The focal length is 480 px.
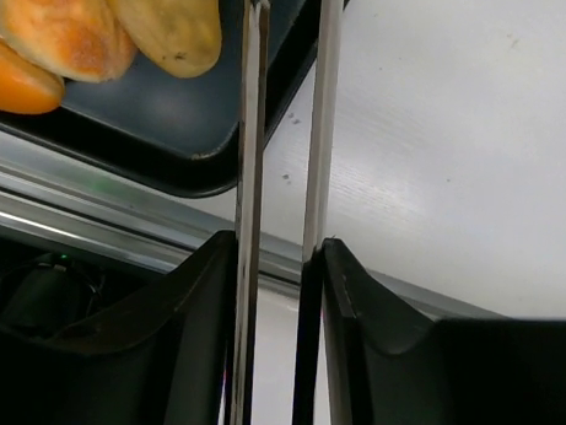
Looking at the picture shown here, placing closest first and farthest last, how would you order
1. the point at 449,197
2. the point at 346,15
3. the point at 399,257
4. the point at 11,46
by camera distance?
the point at 11,46, the point at 346,15, the point at 449,197, the point at 399,257

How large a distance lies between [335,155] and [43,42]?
17.9 cm

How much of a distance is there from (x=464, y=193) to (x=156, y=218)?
0.217 m

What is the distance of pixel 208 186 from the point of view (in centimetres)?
29.0

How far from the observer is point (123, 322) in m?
0.081

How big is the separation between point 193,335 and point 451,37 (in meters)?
0.255

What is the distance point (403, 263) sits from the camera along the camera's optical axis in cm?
36.9

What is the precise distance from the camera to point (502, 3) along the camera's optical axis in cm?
27.0

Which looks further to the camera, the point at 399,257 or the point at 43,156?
the point at 399,257

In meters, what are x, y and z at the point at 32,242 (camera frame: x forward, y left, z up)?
(0.314, 0.161, -0.019)

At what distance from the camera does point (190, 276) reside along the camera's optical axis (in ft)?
0.347

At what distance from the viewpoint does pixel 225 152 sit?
29.6 cm

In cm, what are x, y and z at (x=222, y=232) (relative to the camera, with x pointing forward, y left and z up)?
(14.5, 1.8, -0.6)

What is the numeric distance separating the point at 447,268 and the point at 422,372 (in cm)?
36.2

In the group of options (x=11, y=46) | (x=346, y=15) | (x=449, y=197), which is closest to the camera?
(x=11, y=46)

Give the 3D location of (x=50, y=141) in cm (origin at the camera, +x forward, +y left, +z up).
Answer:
(26.0, 12.5, 3.8)

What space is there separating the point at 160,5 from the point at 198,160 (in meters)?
0.114

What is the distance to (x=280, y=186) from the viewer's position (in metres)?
0.319

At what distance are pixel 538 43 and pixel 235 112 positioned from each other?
7.50 inches

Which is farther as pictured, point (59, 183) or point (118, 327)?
point (59, 183)

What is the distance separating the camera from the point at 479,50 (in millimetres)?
284

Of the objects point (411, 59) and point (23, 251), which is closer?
point (411, 59)

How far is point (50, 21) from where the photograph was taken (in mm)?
195
